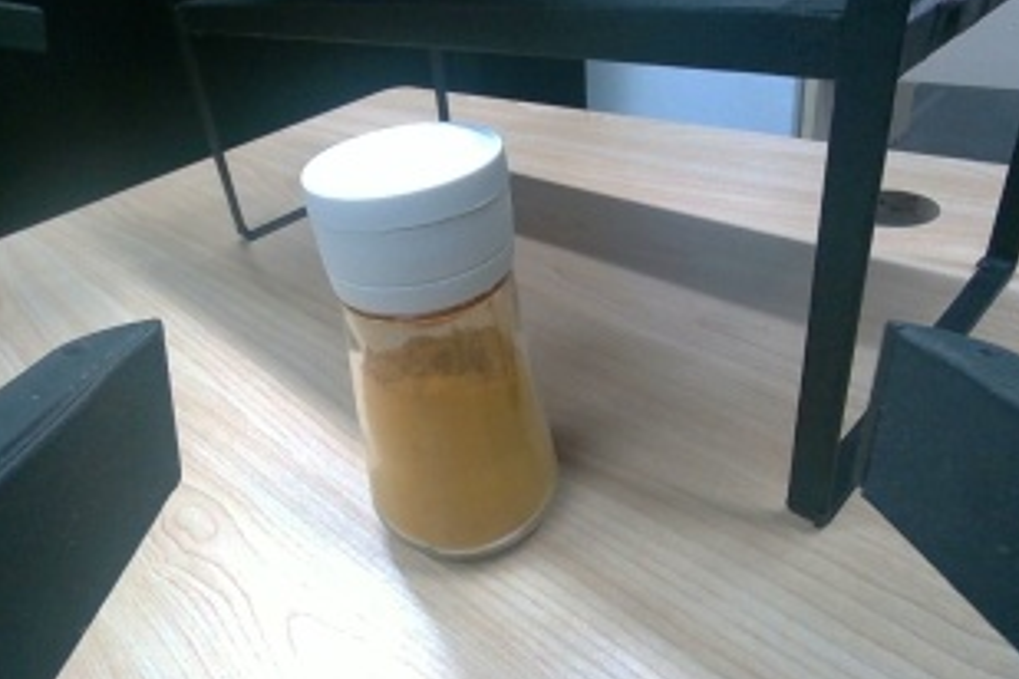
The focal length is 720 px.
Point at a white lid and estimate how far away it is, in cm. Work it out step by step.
Pixel: (407, 189)
Edges: (316, 238), (510, 199)
Size in the image = √((510 - 316)² + (238 - 199)²) = 198 px
Actual size ≈ 6.5 cm
Distance = focal length × actual size / size in the image = 720 × 6.5 / 198 = 23.6 cm
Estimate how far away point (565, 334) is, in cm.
42.7
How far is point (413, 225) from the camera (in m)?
0.220
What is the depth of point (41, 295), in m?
0.601
